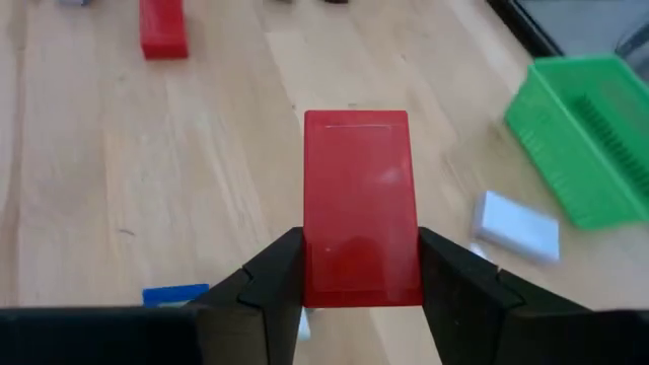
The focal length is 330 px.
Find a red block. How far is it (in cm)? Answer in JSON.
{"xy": [361, 260], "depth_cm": 9.6}
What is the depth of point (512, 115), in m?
0.310
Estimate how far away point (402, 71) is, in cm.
32.5
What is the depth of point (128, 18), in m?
0.286
